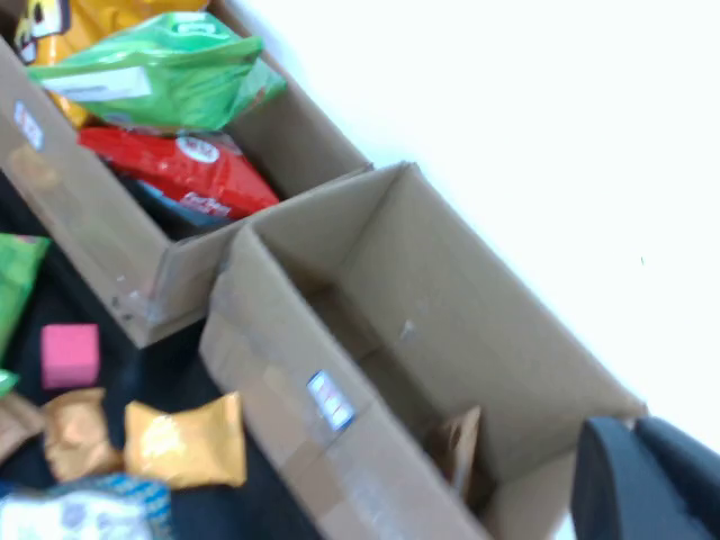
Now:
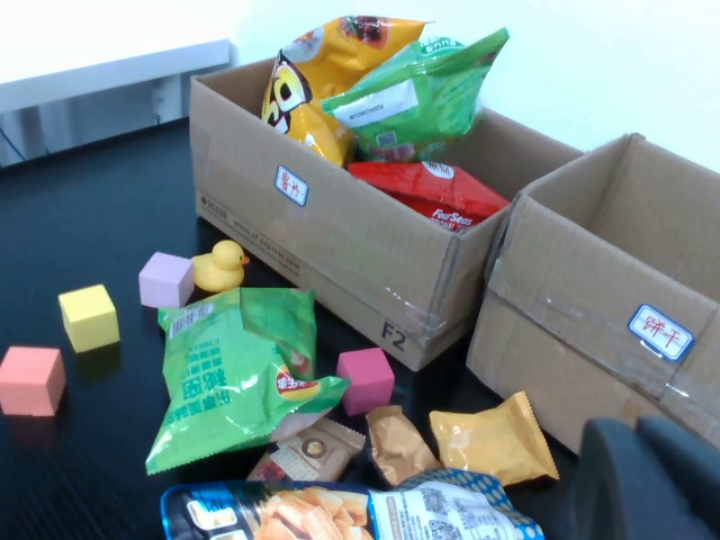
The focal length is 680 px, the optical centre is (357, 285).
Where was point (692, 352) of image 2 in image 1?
[351, 427]
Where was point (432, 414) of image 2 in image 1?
[128, 406]
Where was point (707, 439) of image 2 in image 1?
[351, 502]
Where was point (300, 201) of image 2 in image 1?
[37, 146]
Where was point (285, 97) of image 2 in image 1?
[38, 19]
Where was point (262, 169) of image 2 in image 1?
[4, 94]
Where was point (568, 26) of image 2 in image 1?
[379, 21]
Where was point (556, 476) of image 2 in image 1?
[237, 484]
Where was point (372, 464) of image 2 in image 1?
[45, 452]
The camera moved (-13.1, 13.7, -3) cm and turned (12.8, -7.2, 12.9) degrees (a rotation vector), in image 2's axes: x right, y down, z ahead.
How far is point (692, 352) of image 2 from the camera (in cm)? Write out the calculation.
Same point in image 1: (351, 427)
Lens distortion: small
Without the rotation = (351, 427) rotated by (-12.8, 7.2, -12.9) degrees = (492, 585)
Disparity in y = 585 - 352 = 233 px
Pixels from centre = 585 - 285 = 300 px
Depth = (focal length · move down - pixels from centre · move ahead) / disparity = (680 · 13.7 - 300 · (-3)) / 233 = (9316 - (-900)) / 233 = 10216 / 233 = 43.8 cm
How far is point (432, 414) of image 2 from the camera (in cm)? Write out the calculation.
Same point in image 1: (128, 406)
Lens distortion: small
Without the rotation = (128, 406) rotated by (-12.8, 7.2, -12.9) degrees = (257, 606)
Disparity in y = 606 - 414 = 192 px
Pixels from centre = 606 - 285 = 321 px
Depth = (focal length · move down - pixels from centre · move ahead) / disparity = (680 · 13.7 - 321 · (-3)) / 192 = (9316 - (-963)) / 192 = 10279 / 192 = 53.5 cm
